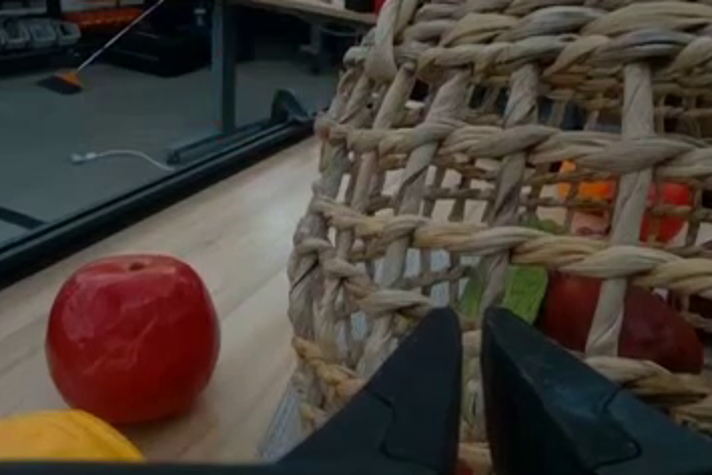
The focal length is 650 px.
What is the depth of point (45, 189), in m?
2.253
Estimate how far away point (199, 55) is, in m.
3.877
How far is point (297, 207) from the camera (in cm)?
60.7
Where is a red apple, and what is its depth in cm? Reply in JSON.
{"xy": [131, 335], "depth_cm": 29.6}
